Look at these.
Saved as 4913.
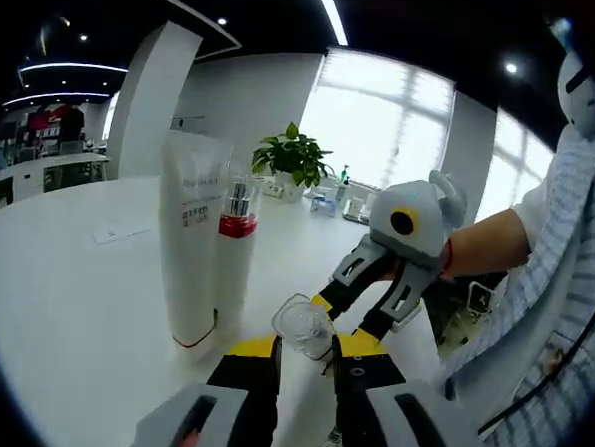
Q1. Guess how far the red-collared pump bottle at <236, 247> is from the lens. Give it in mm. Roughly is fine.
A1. Estimated at 163 mm.

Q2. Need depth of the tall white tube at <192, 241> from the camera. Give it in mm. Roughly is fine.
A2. Depth: 120 mm.

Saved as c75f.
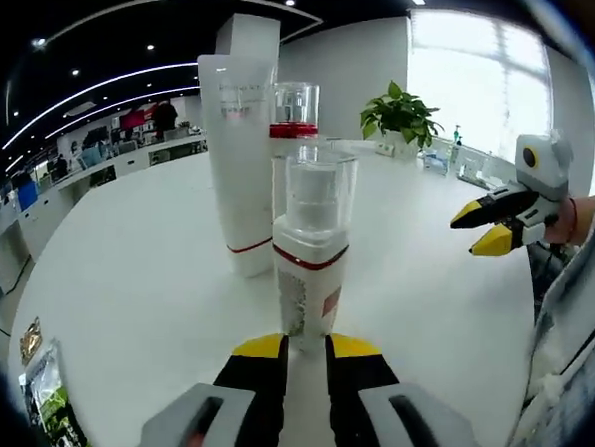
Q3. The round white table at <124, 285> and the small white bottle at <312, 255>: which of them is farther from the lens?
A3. Looks like the round white table.

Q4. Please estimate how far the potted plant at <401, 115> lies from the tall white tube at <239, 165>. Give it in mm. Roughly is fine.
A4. The distance is about 942 mm.

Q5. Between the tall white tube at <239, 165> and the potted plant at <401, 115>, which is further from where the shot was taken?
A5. The potted plant is deeper.

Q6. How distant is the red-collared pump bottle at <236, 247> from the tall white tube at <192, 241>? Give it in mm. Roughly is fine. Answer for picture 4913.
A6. About 47 mm apart.

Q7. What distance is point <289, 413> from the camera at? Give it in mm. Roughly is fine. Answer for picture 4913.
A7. Roughly 122 mm.

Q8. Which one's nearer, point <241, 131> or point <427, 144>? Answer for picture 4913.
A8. Point <427, 144> is closer.

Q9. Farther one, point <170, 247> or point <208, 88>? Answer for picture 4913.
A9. point <208, 88>

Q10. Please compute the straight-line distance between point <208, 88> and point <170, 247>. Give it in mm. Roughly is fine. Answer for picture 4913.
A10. ~3598 mm

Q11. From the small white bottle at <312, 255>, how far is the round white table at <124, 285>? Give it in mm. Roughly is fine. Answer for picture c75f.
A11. Looks like 213 mm.

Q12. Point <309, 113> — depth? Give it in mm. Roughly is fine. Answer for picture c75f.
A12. Maybe 158 mm.

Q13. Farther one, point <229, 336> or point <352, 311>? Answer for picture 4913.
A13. I think point <352, 311>.

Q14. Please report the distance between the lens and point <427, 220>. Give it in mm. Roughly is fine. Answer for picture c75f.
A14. The depth is 302 mm.

